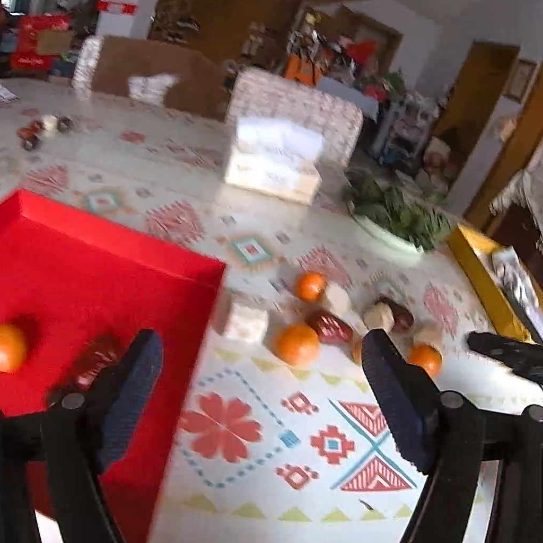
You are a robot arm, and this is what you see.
check: width of the tissue box @ [251, 170] < 7cm? Return a boolean. Answer: true
how far away is the tissue box @ [251, 170] from the camera in this shot
[cm] Answer: approximately 45.9cm
Could you tell me how long the tissue box @ [251, 170] is in the real world? [cm] Answer: approximately 14.2cm
For the log: distance between the tissue box @ [251, 170] and the red tray @ [57, 270]? [cm] Answer: approximately 29.9cm
